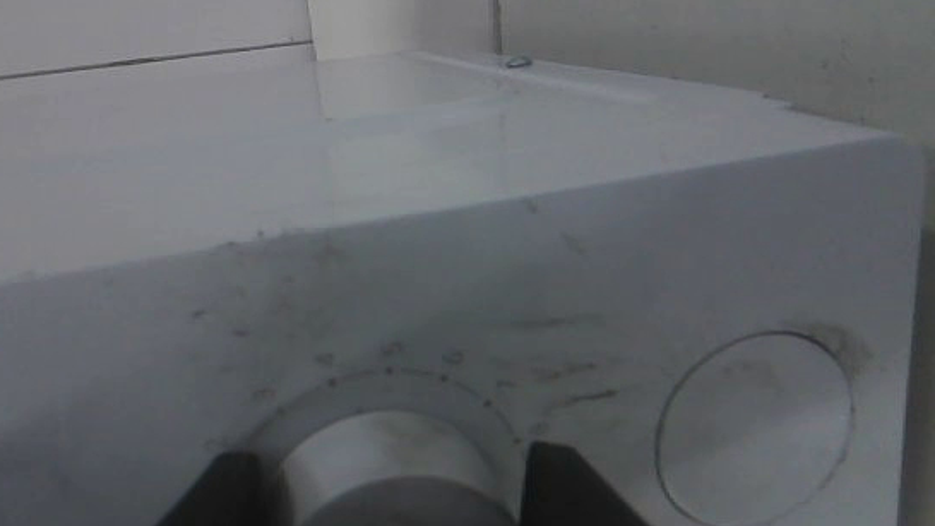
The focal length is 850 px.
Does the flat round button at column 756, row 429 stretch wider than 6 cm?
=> nope
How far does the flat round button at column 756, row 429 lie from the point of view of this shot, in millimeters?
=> approximately 141 mm
